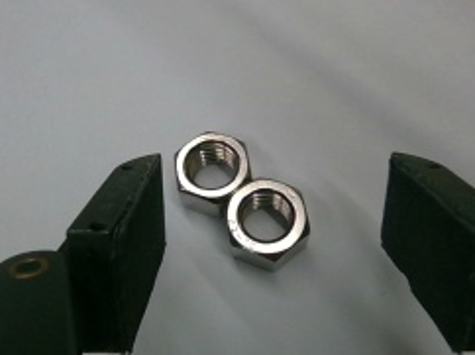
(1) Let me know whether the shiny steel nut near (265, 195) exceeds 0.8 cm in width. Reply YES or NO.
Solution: YES
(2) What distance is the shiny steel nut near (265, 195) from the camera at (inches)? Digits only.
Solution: 4.6
